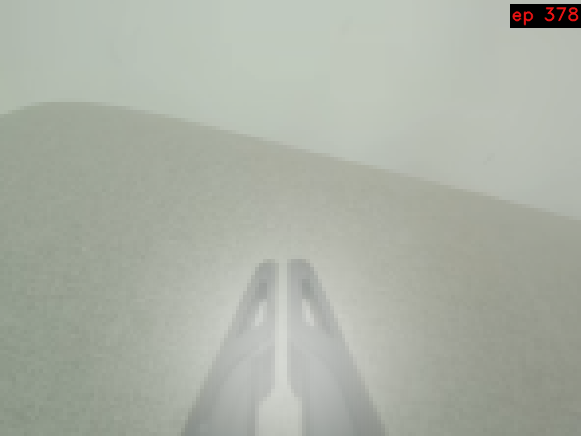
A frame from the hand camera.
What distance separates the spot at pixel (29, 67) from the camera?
24.4 inches
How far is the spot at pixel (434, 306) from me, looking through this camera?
10.2 inches
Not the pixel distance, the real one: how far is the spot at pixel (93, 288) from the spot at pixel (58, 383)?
2.2 inches
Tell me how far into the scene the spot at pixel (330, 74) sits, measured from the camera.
23.6 inches
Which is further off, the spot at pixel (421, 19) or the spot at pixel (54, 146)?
the spot at pixel (421, 19)
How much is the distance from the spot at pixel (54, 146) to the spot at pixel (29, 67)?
14.7 inches
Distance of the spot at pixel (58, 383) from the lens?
6.8 inches
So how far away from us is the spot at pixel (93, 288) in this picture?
8.6 inches
